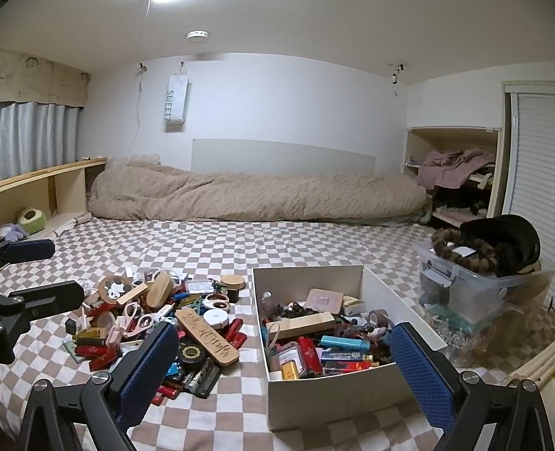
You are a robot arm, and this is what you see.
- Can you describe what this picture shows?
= A gripper is over a bed where a pile of small mixed objects lies beside an open box holding more of them.
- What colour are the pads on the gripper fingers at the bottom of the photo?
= Blue
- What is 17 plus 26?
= 43
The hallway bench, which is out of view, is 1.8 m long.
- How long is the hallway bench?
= The hallway bench is 1.8 m long.
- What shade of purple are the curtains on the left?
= They're not purple; they're greyish blue.
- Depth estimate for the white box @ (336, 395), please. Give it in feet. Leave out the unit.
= 0.8
